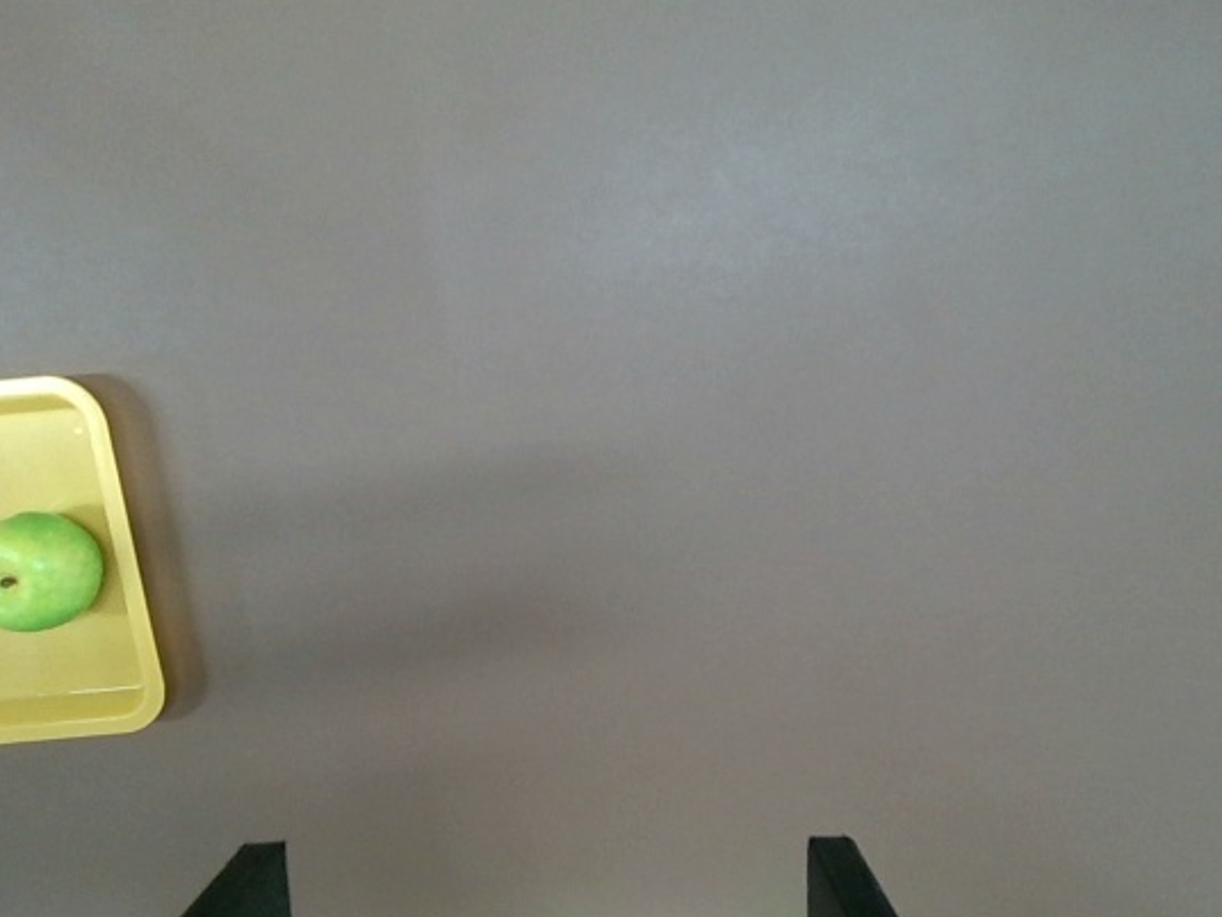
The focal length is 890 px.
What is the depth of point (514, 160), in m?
0.587
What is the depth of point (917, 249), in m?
0.600
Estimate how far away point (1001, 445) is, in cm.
63.1
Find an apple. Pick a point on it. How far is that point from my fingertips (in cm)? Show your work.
Where the fingertips would meet: pixel (549, 856), depth ≈ 16.4 cm
Apple: pixel (37, 566), depth ≈ 57.9 cm
Forward = object depth - fingertip depth = 57.9 - 16.4 = 41.5 cm
Right of the fingertips ≈ -36.7 cm
Down from the fingertips ≈ -3.9 cm
Distance = √(forward² + right² + down²) = √(41.5² + (-36.7)² + (-3.9)²) = 55.5 cm
